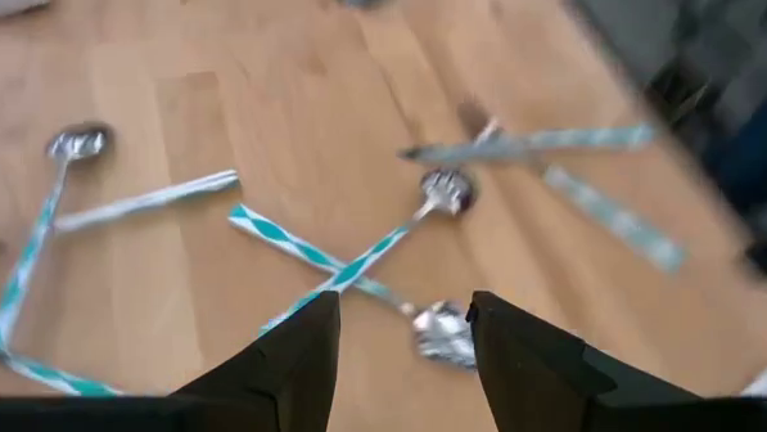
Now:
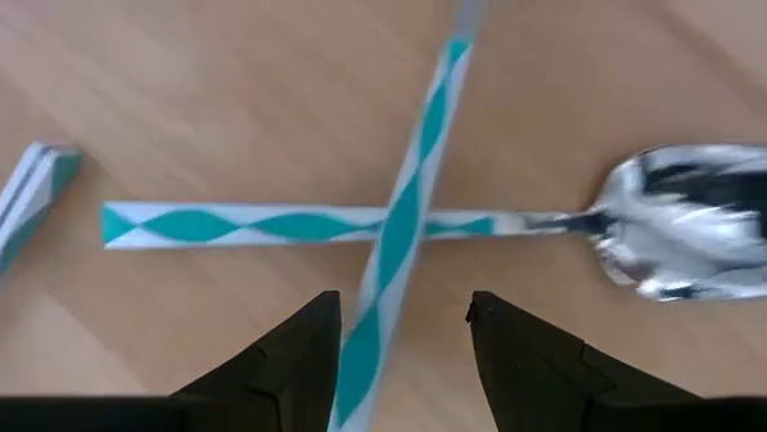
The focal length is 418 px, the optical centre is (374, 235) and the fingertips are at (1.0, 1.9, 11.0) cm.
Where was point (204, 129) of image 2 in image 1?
[295, 203]
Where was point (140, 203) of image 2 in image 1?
[252, 211]
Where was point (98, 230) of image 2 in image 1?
[230, 210]
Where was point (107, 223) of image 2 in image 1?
[236, 208]
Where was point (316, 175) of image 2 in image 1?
[325, 238]
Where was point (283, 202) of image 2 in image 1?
[306, 240]
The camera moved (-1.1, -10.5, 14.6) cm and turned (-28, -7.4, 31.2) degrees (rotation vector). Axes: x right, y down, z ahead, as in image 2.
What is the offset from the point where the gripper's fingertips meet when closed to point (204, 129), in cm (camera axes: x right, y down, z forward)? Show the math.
Same point in image 1: (295, 203)
Lens distortion: small
Corrected for the turn = (295, 203) rotated by (28, 7.4, -31.2) degrees = (275, 25)
Disparity in y = 25 - 129 = -104 px
Pixels from centre = 25 - 235 = -210 px
Depth = (focal length · move down - pixels from centre · move ahead) / disparity = (418 · (-10.5) - (-210) · 14.6) / (-104) = (-4389 - (-3066)) / (-104) = -1323 / (-104) = 12.7 cm
Right of the camera = (x - centre x) · depth / focal length = (204 - 374) · 12.7 / 418 = -5.2 cm
Down from the camera = (y - centre y) · depth / focal length = (129 - 235) · 12.7 / 418 = -3.2 cm
From the fingertips = (right, down, depth) - fingertips = (-5.2, -3.2, 12.7) - (1.0, 1.9, 11.0) = (-6.2, -5.1, 1.7) cm
Between the fingers? no
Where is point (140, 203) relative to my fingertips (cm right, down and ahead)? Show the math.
Same point in image 1: (252, 211)
Lens distortion: small
Corrected for the turn = (252, 211) rotated by (28, 7.4, -31.2) degrees = (244, 61)
Disparity in y = 61 - 203 = -142 px
Pixels from centre = 61 - 235 = -174 px
Depth = (focal length · move down - pixels from centre · move ahead) / disparity = (418 · (-10.5) - (-174) · 14.6) / (-142) = (-4389 - (-2540.4)) / (-142) = -1848.6 / (-142) = 13.0 cm
Right of the camera = (x - centre x) · depth / focal length = (140 - 374) · 13.0 / 418 = -7.3 cm
Down from the camera = (y - centre y) · depth / focal length = (203 - 235) · 13.0 / 418 = -1.0 cm
From the fingertips = (right, down, depth) - fingertips = (-7.3, -1.0, 13.0) - (1.0, 1.9, 11.0) = (-8.3, -2.9, 2.0) cm
Between the fingers? no
